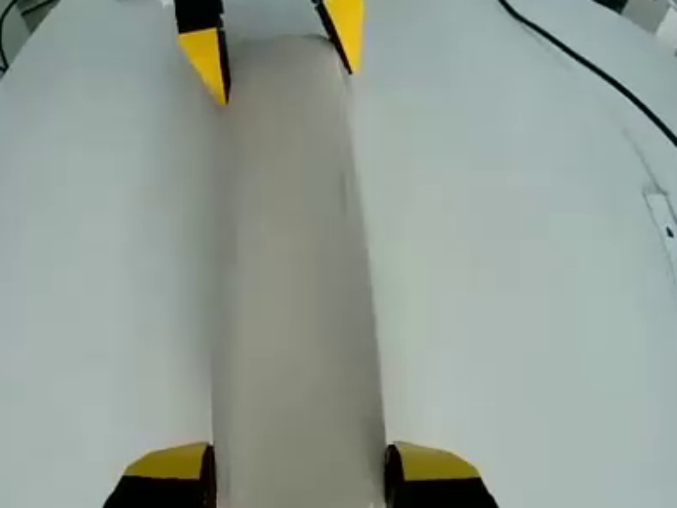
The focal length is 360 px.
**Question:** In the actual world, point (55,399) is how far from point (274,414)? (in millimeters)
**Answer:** 117 mm.

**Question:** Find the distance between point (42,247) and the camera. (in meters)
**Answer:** 0.152 m.

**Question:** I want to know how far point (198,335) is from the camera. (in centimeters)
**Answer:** 14.3 cm.

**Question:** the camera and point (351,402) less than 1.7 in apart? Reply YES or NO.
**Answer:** NO.

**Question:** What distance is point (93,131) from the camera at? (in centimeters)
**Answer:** 19.0 cm.

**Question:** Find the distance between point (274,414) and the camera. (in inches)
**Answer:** 3.8 in.

